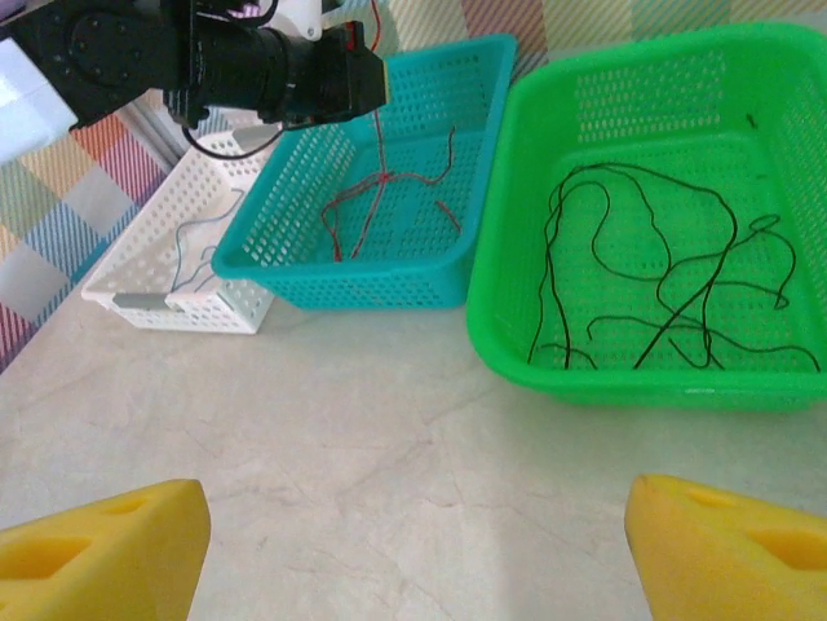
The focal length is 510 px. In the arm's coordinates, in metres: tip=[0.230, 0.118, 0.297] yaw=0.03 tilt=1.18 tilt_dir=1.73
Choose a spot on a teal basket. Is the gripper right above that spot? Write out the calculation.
Teal basket: pixel (415, 259)
Where the gripper would land: below the image
Gap right in the image ≈ -0.051 m
Gap up in the image ≈ 0.253 m
Image right, in the arm's axes = (cos(yaw), sin(yaw)) = (cos(0.03), sin(0.03)) = (1.000, 0.030)
Image up, in the arm's axes = (-sin(yaw), cos(yaw)) = (-0.030, 1.000)
Move = gap right * image right + gap up * image up = -0.051 * (1.000, 0.030) + 0.253 * (-0.030, 1.000) = (-0.059, 0.251) m
Goal = tip + move = (0.230, 0.118) + (-0.059, 0.251) = (0.171, 0.369) m
Distance to move = sqrt((-0.059)^2 + 0.251^2) = 0.258 m
Lined up (within 0.02 m)? 0.258 >= 0.02, so no
